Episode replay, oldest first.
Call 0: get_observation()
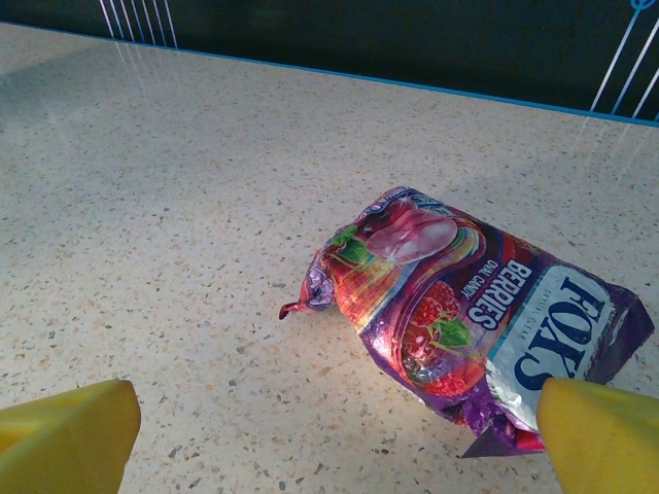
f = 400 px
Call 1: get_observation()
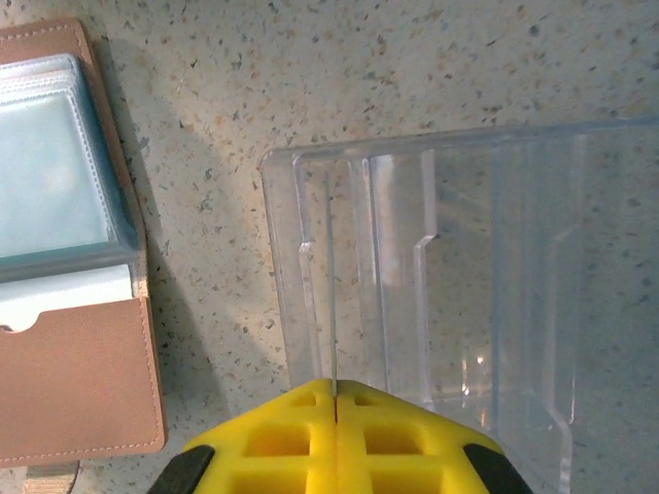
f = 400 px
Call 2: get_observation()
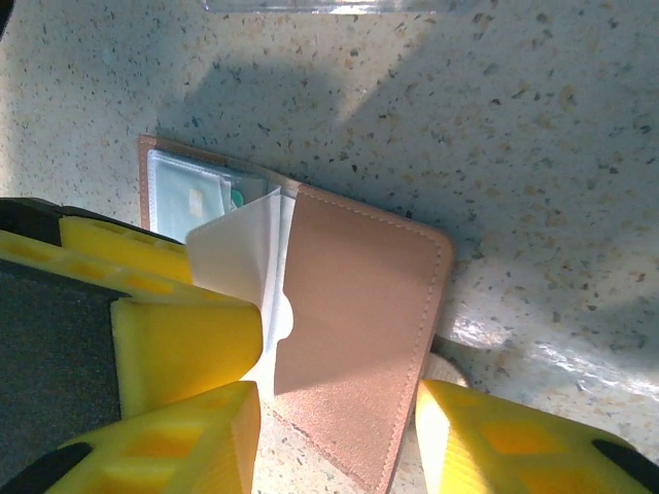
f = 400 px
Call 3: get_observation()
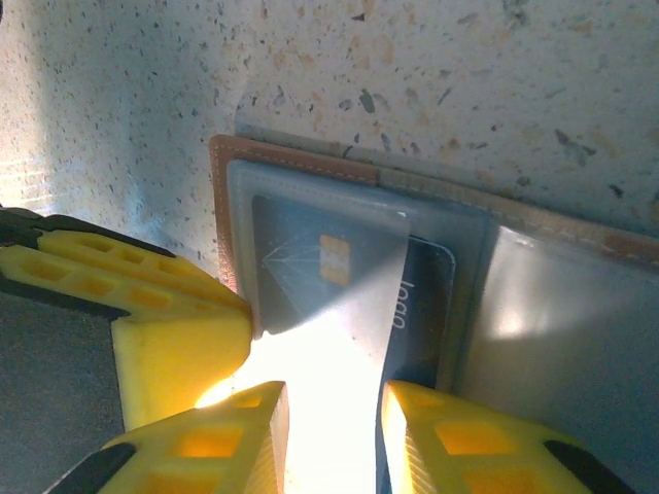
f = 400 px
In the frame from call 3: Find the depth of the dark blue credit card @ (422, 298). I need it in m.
0.082
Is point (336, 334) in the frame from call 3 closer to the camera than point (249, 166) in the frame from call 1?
yes
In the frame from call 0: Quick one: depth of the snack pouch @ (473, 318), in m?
0.154
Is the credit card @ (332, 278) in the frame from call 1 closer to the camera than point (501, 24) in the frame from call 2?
no
